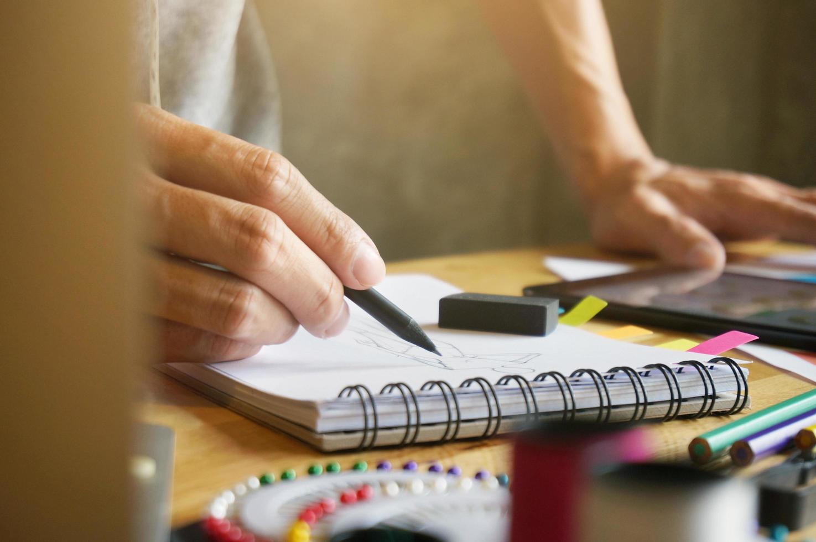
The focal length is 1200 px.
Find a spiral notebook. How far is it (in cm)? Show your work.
Position in the image: (456, 381)
Endpoints: (166, 373), (746, 377)
Apparent size = √((746 - 166)² + (377 - 373)²) = 580 px
Actual size ≈ 18.4 cm
Depth = focal length × actual size / apparent size = 1200 × 18.4 / 580 = 38.1 cm
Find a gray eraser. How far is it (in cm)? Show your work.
Position in the image: (498, 313)
Endpoints: (439, 311), (557, 316)
Apparent size = √((557 - 439)² + (316 - 311)²) = 118 px
Actual size ≈ 4.5 cm
Depth = focal length × actual size / apparent size = 1200 × 4.5 / 118 = 45.8 cm
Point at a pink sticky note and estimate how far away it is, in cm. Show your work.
Position in the image: (723, 343)
Endpoints: (686, 351), (755, 334)
Apparent size = √((755 - 686)² + (351 - 334)²) = 71 px
Actual size ≈ 2.7 cm
Depth = focal length × actual size / apparent size = 1200 × 2.7 / 71 = 45.6 cm
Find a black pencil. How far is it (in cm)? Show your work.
Position in the image: (391, 317)
Endpoints: (343, 286), (441, 354)
Apparent size = √((441 - 343)² + (354 - 286)²) = 119 px
Actual size ≈ 4.2 cm
Depth = focal length × actual size / apparent size = 1200 × 4.2 / 119 = 42.4 cm
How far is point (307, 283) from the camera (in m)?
0.406
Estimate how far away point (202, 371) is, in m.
0.403
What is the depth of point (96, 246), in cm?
23.0
